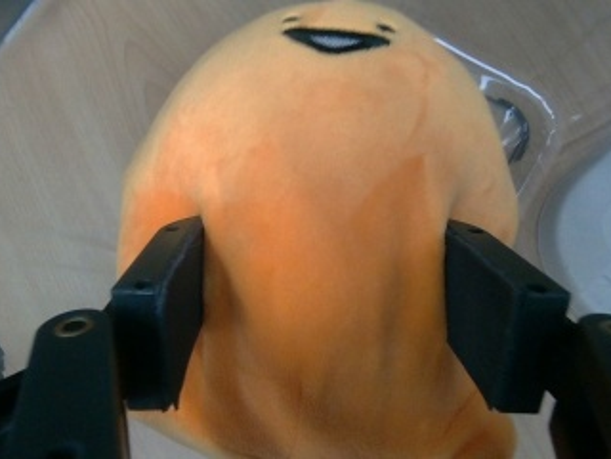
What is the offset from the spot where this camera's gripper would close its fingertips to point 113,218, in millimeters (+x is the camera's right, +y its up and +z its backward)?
(-98, 14, -91)

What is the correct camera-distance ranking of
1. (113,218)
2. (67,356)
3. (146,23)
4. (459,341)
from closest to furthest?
(67,356) → (459,341) → (113,218) → (146,23)

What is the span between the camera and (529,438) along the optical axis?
0.187 m

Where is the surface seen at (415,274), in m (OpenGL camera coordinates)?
(0.025, -0.010, -0.097)

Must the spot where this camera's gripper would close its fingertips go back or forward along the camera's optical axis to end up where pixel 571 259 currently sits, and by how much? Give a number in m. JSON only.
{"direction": "forward", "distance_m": 0.089}

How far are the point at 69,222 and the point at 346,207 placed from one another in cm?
16.9

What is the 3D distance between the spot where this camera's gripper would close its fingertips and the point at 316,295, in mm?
21

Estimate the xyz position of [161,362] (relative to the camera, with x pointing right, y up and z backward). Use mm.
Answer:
(-25, -23, -69)

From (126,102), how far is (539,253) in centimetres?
22.0

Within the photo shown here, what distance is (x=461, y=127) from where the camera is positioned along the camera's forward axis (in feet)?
0.360

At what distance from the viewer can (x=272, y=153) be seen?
95 millimetres

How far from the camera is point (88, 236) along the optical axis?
202 millimetres

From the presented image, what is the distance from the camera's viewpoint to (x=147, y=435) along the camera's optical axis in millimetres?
183

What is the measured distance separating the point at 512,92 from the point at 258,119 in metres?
0.171

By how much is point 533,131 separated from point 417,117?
142 millimetres

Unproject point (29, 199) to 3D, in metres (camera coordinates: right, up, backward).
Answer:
(-0.144, 0.015, -0.205)

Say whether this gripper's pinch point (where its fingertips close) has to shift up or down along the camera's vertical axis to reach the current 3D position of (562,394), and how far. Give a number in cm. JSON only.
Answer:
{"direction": "down", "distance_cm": 1.9}

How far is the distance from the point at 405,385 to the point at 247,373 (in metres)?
0.036

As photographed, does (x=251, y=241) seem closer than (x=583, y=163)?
Yes

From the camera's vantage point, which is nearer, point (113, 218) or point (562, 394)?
point (562, 394)

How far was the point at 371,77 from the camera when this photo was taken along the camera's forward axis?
105mm

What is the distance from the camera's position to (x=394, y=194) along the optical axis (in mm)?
98

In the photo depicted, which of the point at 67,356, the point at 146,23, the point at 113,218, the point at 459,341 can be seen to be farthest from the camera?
the point at 146,23

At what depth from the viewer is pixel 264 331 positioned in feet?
0.304

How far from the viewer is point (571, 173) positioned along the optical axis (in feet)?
0.686

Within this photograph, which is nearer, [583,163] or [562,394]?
[562,394]

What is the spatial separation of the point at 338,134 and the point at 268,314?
0.044m
